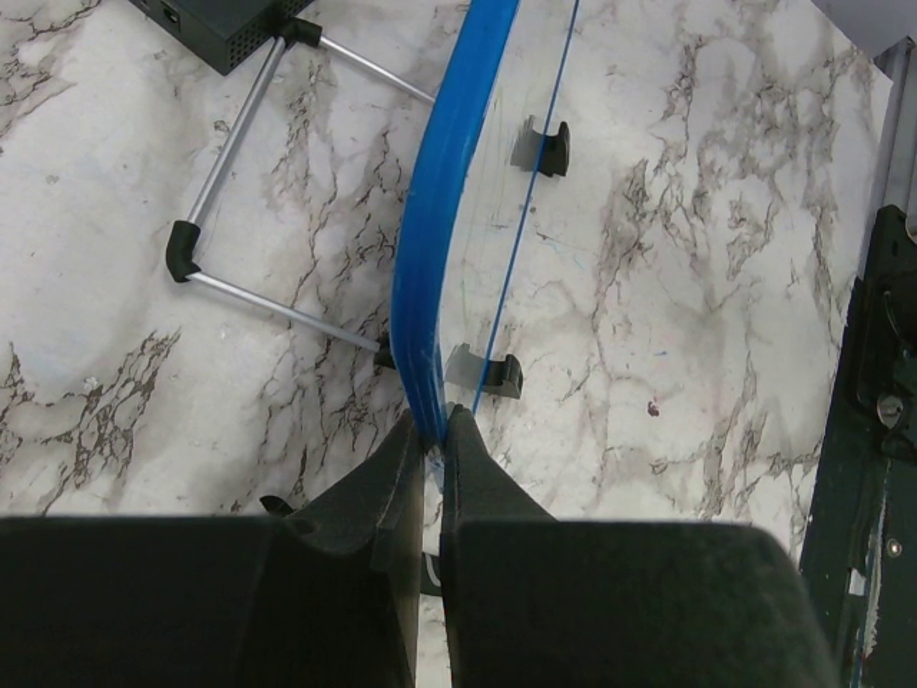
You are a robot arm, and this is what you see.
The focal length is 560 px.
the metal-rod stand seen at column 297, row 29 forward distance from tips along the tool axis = 22.6 cm
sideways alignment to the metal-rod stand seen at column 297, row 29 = Left by 7.8 cm
